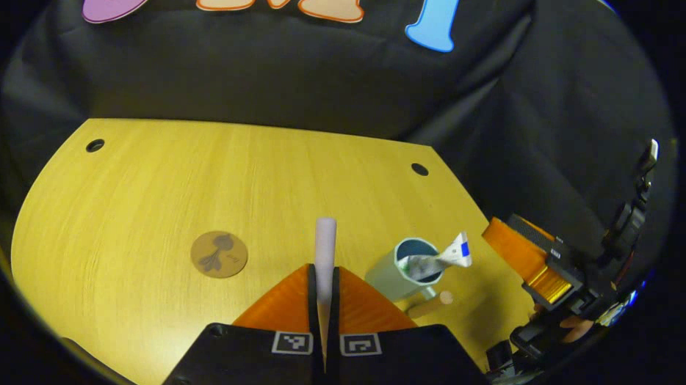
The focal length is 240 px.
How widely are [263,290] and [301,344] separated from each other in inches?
10.48

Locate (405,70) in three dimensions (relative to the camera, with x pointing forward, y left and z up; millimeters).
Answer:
(536, -174, 368)

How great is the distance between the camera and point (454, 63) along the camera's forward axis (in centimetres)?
54.9

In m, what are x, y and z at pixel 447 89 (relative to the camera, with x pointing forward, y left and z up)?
(0.635, -0.344, 0.364)

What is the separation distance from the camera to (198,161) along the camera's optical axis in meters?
0.420

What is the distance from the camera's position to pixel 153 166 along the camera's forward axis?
361 mm

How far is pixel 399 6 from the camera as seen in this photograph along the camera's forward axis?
1.230 feet

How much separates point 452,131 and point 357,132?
0.412 metres

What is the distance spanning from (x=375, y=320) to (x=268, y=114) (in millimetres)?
574

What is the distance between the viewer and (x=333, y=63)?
18.55 inches

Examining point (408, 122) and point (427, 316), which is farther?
point (408, 122)

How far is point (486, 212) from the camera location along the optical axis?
2.705 ft

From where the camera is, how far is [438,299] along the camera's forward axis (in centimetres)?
28.0

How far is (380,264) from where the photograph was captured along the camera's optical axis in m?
0.328

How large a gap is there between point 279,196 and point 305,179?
0.279 ft
